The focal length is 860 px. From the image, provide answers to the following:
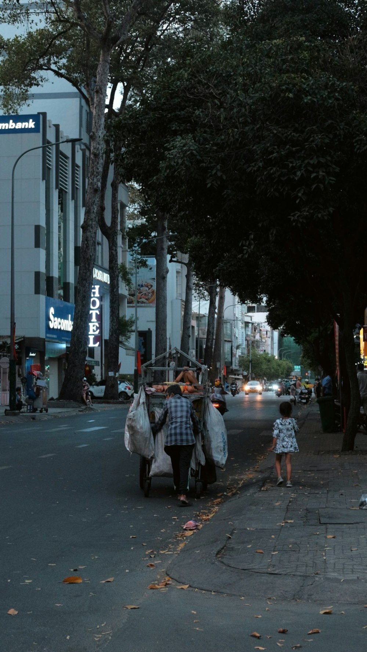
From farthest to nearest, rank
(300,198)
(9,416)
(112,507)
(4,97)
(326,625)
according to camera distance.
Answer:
(4,97)
(9,416)
(300,198)
(112,507)
(326,625)

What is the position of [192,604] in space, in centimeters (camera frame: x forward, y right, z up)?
(604, 7, -196)

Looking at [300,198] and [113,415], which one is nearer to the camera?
[300,198]

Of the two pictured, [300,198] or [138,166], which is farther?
[138,166]

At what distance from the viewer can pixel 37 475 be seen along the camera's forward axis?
1425cm

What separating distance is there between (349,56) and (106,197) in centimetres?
5443

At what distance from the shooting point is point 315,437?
73.3 ft

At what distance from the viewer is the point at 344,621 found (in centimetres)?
555

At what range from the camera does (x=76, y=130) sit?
6291 cm

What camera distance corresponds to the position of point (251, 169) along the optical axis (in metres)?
14.5

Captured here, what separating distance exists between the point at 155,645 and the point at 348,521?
13.6ft

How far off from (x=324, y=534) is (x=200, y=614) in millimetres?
2720

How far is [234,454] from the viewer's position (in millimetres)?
18797

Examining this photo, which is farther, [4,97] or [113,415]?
[4,97]

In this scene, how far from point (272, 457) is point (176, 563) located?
1010 centimetres

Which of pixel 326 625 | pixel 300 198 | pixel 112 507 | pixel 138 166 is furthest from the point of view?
pixel 138 166

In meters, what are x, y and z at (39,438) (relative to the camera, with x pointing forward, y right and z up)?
(22.59, -3.78, -2.95)

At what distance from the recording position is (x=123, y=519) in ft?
33.1

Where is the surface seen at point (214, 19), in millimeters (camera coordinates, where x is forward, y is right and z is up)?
(41938, 1515, 14978)

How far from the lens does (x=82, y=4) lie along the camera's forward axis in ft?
130

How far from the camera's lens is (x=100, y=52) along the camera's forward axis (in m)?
42.8

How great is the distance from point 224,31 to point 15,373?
1926 cm

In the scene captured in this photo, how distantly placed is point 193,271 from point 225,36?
9.90 metres
